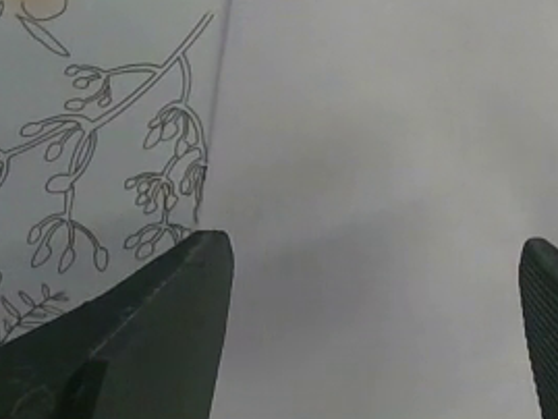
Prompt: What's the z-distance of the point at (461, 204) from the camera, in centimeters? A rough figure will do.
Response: Looks like 20 cm.

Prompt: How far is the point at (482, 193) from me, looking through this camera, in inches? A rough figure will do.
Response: I'd say 8 in.

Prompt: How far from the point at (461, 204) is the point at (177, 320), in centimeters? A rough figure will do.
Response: I'd say 10 cm.

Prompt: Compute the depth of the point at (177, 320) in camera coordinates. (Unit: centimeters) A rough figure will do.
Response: Roughly 12 cm.

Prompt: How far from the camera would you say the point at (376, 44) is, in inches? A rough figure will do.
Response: 7 in from the camera.

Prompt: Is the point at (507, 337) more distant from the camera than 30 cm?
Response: no

